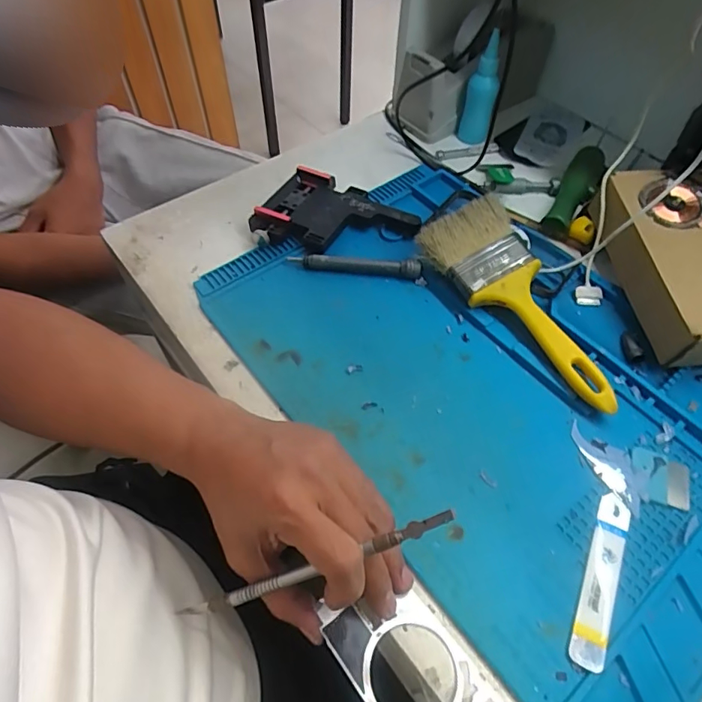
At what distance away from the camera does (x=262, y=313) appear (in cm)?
44.7

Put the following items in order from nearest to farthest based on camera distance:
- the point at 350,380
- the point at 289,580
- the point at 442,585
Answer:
the point at 289,580 < the point at 442,585 < the point at 350,380

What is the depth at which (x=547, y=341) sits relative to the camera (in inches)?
15.95

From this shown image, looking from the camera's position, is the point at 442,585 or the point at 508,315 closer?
the point at 442,585

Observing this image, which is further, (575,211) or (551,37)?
(551,37)

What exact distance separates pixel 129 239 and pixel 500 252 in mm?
378

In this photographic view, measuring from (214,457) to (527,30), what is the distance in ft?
1.977

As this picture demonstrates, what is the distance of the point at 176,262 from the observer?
494 millimetres

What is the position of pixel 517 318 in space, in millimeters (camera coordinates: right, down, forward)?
(147, -29, 425)

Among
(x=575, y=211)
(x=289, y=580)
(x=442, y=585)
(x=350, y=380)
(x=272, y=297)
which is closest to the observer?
(x=289, y=580)

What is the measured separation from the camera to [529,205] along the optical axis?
55.3 centimetres

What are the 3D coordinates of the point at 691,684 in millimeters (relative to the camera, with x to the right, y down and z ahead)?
(204, 200, 288)

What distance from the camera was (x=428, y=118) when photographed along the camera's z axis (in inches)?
22.96

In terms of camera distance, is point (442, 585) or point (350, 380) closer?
point (442, 585)

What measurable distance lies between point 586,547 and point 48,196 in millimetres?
780

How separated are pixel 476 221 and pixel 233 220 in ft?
0.824

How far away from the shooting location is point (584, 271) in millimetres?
463

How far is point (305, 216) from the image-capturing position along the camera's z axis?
0.496m

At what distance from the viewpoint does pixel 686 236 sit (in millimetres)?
412

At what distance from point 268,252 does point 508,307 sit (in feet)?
0.795

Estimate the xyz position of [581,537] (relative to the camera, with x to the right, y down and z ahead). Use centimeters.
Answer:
(16.2, 13.1, 33.8)

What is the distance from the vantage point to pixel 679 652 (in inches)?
11.74

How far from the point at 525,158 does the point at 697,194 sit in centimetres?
19.9
